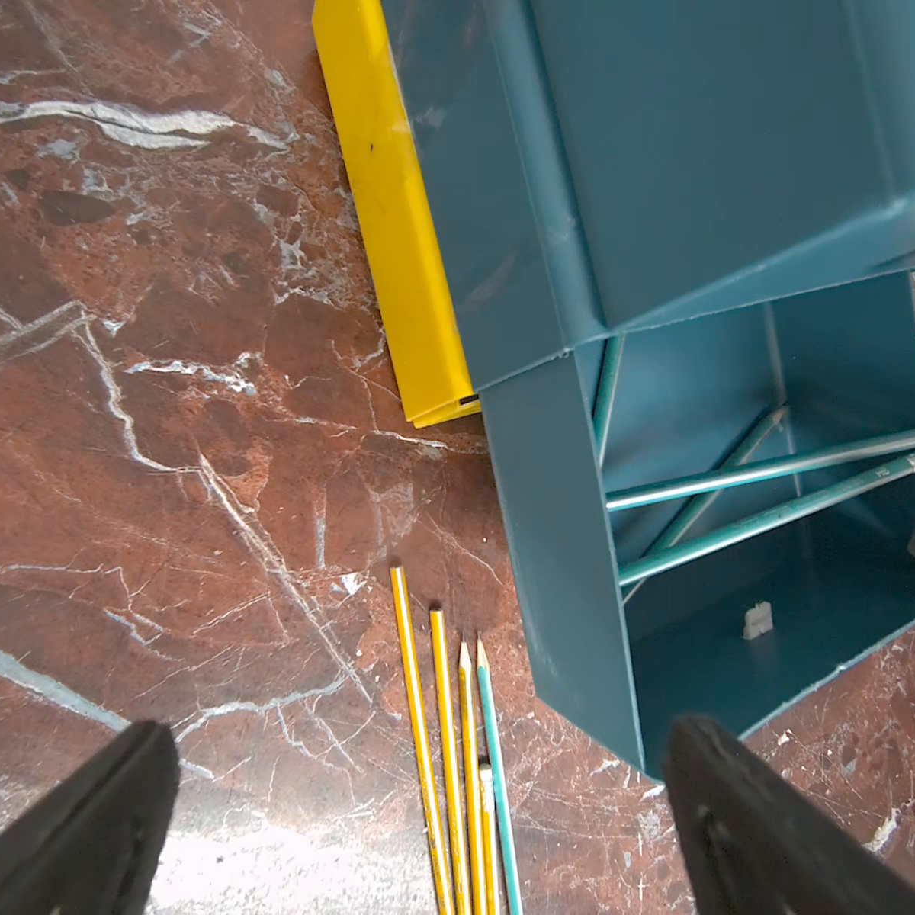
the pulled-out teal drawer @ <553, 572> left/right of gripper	Right.
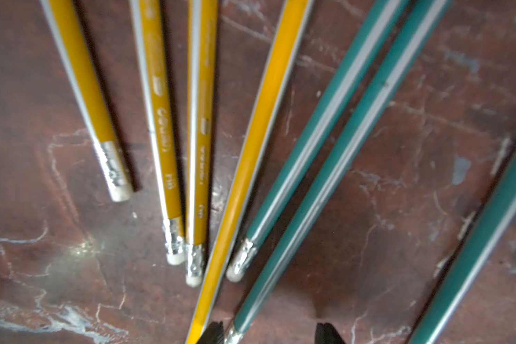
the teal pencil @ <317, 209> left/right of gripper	Right.
